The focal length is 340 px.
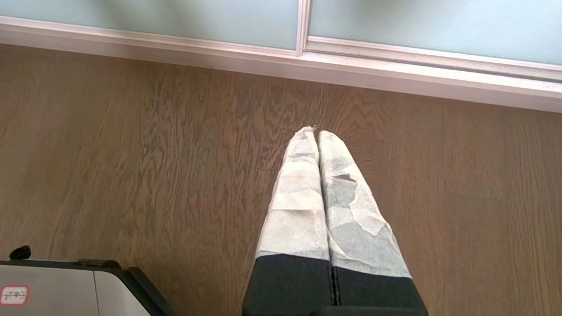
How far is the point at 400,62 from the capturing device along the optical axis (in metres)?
0.698

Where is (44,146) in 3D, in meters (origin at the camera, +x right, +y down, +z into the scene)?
(-0.519, -0.026, 0.753)

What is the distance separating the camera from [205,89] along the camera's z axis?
78.9 centimetres

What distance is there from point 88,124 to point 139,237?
0.930 feet

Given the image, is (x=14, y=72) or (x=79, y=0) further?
(x=14, y=72)

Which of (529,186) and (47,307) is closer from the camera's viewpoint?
(47,307)

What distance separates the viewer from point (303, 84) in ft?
2.595

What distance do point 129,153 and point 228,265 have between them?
12.73 inches

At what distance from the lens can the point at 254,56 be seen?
74.3cm

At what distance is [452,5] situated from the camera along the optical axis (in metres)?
0.538

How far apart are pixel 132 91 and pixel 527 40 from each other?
2.609 feet

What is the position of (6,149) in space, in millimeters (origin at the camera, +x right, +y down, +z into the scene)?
(-602, -19, 751)

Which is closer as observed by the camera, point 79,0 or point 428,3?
point 428,3

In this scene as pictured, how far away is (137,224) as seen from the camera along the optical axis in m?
0.706

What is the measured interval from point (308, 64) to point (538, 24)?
1.334 ft

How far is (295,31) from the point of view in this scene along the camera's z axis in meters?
0.656

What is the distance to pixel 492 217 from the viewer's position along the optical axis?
71.1cm
